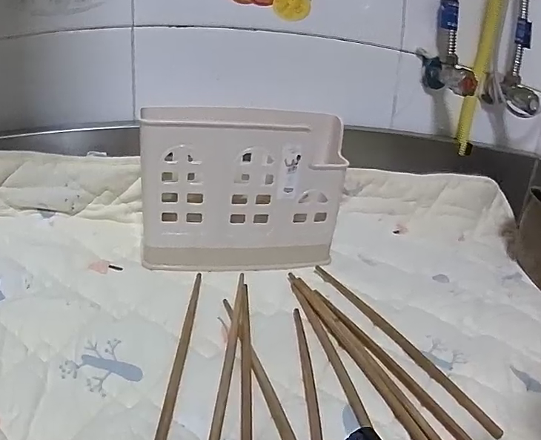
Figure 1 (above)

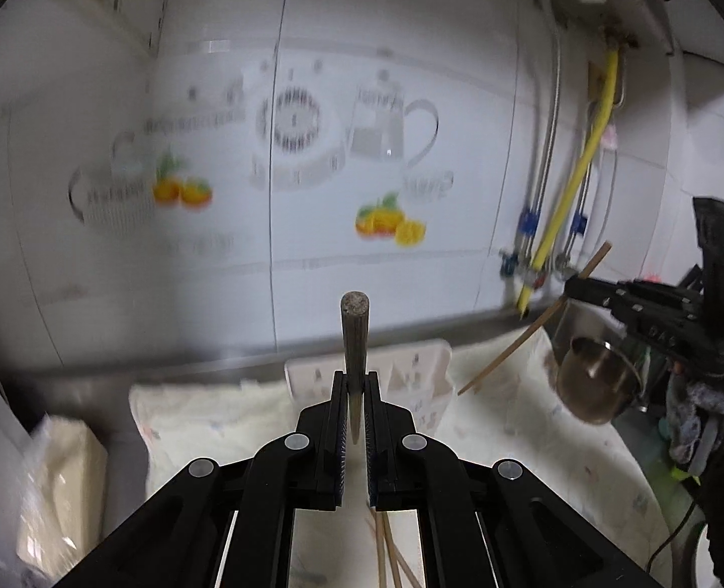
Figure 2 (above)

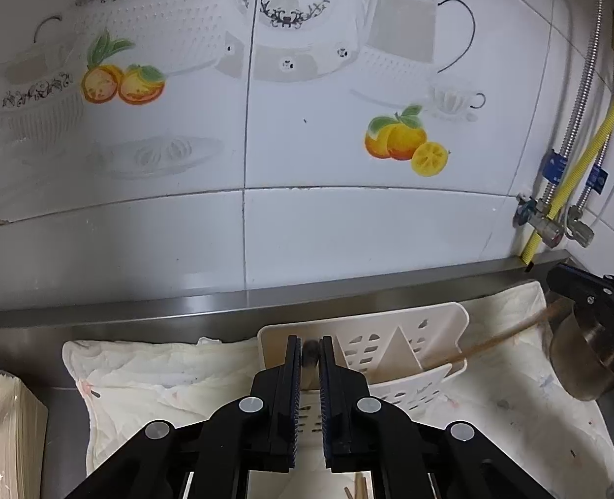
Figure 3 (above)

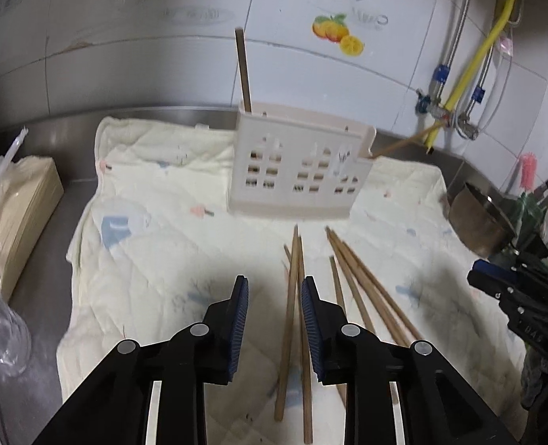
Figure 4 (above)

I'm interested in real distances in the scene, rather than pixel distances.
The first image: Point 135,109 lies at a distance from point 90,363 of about 30 centimetres.
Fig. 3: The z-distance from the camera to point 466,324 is 26 centimetres.
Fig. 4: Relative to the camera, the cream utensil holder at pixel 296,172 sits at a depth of 30 centimetres.
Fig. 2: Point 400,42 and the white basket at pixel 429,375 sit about 42 centimetres from each other.
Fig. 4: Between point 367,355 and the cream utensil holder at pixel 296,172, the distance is 26 centimetres.
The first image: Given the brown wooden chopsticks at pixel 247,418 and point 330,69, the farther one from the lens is point 330,69.
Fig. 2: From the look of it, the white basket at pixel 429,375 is 39 centimetres from the camera.
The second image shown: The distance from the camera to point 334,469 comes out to 7 centimetres.
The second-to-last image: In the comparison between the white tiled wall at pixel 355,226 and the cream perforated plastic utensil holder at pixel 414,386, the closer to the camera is the cream perforated plastic utensil holder.
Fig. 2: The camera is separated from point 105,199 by 23 centimetres.
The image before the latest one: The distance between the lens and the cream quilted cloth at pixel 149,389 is 27 centimetres.
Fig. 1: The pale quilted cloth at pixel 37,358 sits 29 centimetres from the camera.
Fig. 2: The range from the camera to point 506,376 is 53 centimetres.
